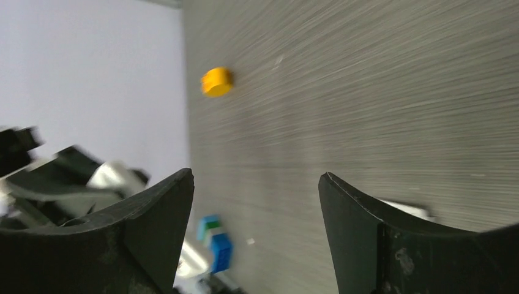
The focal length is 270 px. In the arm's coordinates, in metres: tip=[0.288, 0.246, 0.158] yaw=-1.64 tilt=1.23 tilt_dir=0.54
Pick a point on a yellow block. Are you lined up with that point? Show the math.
Yellow block: at (216, 79)
Spot straight below the gripper: (398, 168)
Error right in the image ≈ -0.302 m
Error up in the image ≈ 0.134 m
Image right, in the arm's axes = (cos(yaw), sin(yaw)) = (cos(-1.64), sin(-1.64)) = (-0.069, -0.998)
Image up, in the arm's axes = (-sin(yaw), cos(yaw)) = (0.998, -0.069)
Move = error right × image right + error up × image up = -0.302 × (-0.069, -0.998) + 0.134 × (0.998, -0.069) = (0.155, 0.292) m
Target = tip + move = (0.288, 0.246) + (0.155, 0.292) = (0.443, 0.538) m
Distance to move = √(0.155² + 0.292²) = 0.331 m
Lined up (within 0.02 m)? 0.331 ≥ 0.02, so no
